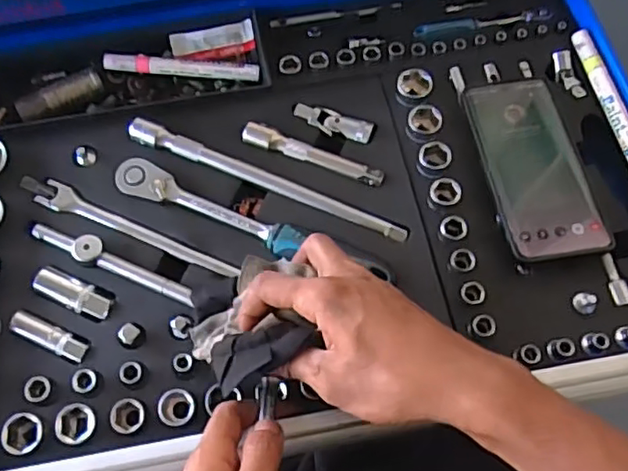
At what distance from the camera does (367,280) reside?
0.375 metres

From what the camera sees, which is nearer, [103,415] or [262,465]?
[262,465]

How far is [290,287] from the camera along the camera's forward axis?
1.230 ft

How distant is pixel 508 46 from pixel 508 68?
0.071 ft

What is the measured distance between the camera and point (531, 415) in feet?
1.048

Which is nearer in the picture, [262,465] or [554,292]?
[262,465]

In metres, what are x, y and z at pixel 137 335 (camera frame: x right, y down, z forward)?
(-0.130, 0.074, 0.449)

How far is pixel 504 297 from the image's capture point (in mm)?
462

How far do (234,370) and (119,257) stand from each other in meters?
0.156

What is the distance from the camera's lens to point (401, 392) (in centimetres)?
33.8

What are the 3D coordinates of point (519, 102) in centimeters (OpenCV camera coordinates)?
(16.7, -10.8, 51.5)

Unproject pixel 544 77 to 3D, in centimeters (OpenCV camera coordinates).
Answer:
(19.6, -13.4, 53.8)

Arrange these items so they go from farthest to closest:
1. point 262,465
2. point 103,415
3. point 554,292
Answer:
point 554,292
point 103,415
point 262,465

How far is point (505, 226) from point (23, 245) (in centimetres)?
37.8

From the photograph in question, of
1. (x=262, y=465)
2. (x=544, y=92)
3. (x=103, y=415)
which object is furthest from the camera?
(x=544, y=92)

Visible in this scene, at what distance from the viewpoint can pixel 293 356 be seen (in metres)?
0.376

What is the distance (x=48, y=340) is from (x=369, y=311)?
25.8cm

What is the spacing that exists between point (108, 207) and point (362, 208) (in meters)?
0.206

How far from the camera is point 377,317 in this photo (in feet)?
1.142

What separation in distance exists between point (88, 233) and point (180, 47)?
19.8 centimetres

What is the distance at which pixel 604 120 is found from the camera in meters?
0.519

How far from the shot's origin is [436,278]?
473 mm

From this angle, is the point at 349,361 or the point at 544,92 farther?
the point at 544,92
